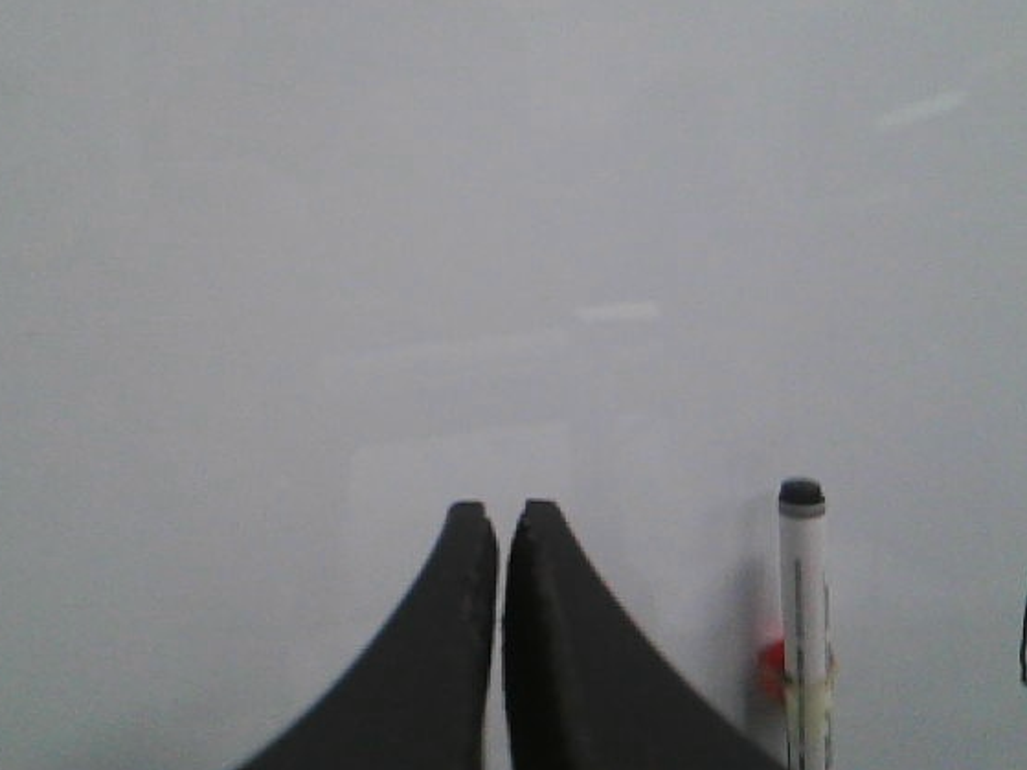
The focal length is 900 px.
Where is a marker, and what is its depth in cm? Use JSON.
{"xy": [805, 631], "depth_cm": 30.2}
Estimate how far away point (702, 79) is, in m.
0.298
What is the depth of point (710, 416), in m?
0.309
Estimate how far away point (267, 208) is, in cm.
25.6
